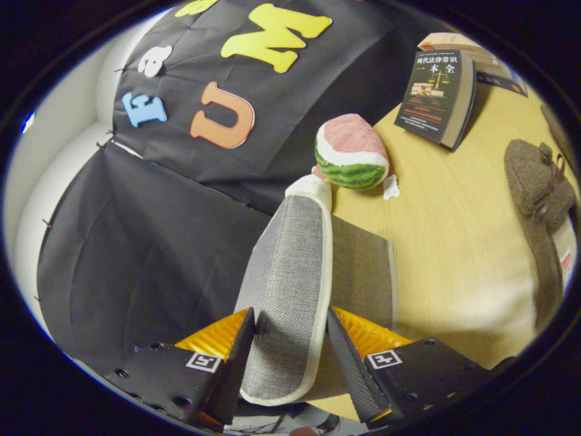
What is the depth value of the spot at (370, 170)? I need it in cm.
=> 32.5
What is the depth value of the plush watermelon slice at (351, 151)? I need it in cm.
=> 33.7
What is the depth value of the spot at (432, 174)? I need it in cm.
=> 26.2
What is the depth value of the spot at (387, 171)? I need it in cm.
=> 33.0
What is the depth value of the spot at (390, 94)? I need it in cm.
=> 45.0
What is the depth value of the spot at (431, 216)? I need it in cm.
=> 23.7
